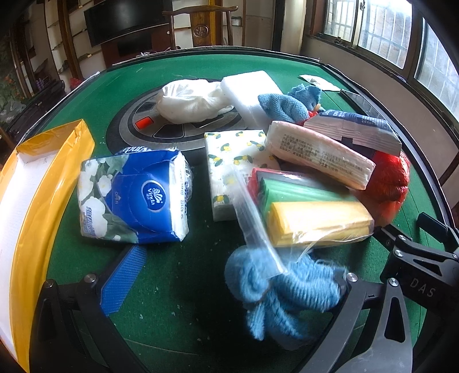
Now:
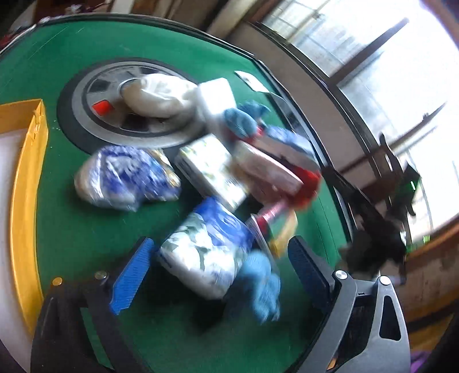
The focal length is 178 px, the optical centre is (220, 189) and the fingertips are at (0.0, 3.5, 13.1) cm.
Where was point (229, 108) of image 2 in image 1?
[264, 93]
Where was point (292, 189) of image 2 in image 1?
[359, 175]
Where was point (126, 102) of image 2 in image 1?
[159, 113]
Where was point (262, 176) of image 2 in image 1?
[303, 158]
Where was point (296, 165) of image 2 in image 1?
[365, 145]
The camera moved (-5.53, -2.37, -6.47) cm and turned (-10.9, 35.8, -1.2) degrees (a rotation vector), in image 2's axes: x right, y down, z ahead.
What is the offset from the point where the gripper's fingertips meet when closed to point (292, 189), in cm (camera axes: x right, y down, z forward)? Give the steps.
Same point in image 1: (359, 175)
Lens distortion: too large to triangulate
Depth ≈ 18.6 cm
Right of the camera ≈ 8.0 cm
Down from the camera ≈ 0.0 cm
From the fingertips = (right, down, depth) - fingertips = (8.0, 0.0, 18.6) - (0.0, 3.5, 13.1) = (8.0, -3.5, 5.5) cm
Between the fingers? no
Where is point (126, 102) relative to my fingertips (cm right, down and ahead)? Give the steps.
Same point in image 1: (159, 113)
Lens distortion: noticeable, but triangulation still works here
Without the rotation = (159, 113) rotated by (10.9, -35.8, 1.2) degrees = (-62, -12)
Parallax in x = -62 - 126 = -188 px
Pixels from centre = -62 - 220 = -282 px
Depth = (focal length · move right - pixels from centre · move ahead) / parallax = (178 · (-5.53) - (-282) · (-6.47)) / (-188) = (-984.34 - 1824.54) / (-188) = -2808.88 / (-188) = 14.9 cm
Right of the camera ≈ -9.7 cm
Down from the camera ≈ -9.0 cm
From the fingertips = (right, down, depth) - fingertips = (-9.7, -9.0, 14.9) - (0.0, 3.5, 13.1) = (-9.7, -12.5, 1.8) cm
Between the fingers? no
